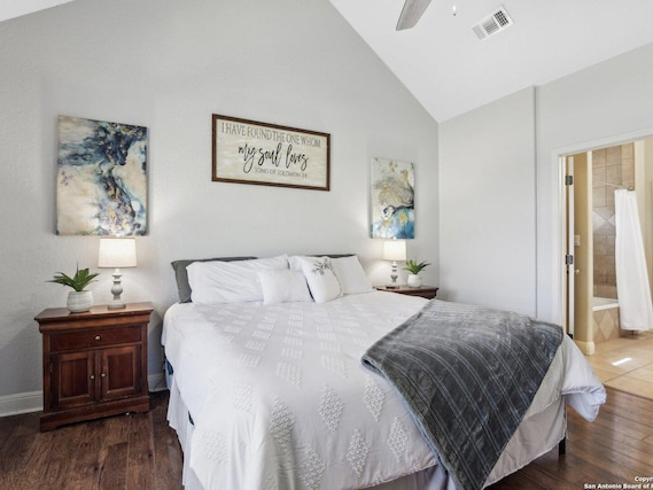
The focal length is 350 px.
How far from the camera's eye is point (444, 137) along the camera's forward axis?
14.9 feet

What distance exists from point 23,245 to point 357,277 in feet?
8.72

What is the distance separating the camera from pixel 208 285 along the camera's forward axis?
8.92 ft

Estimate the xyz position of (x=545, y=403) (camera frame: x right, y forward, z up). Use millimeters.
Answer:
(1063, 1757, -770)

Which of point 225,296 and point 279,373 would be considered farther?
point 225,296

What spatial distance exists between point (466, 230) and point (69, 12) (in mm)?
4276

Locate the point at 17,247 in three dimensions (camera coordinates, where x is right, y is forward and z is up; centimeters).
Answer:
(-222, 248, -2)

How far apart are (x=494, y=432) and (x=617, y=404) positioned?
191 cm

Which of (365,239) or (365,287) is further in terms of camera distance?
(365,239)

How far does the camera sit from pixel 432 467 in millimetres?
1441

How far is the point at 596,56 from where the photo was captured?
121 inches

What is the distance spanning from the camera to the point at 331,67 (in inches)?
150

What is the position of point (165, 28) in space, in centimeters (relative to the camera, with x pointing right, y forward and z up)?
(-137, 297, 185)

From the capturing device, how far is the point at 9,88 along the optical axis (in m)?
2.45

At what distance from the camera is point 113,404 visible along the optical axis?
235cm

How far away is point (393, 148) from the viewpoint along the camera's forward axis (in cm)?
424

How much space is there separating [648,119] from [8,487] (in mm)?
4680

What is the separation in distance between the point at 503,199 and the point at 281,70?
2.67 m

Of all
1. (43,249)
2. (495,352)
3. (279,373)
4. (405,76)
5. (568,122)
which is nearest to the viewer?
(279,373)

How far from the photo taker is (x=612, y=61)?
9.89 ft

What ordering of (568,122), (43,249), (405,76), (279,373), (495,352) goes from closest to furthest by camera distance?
(279,373) < (495,352) < (43,249) < (568,122) < (405,76)

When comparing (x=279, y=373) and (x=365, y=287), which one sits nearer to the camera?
(x=279, y=373)

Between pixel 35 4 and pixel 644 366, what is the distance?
596 centimetres
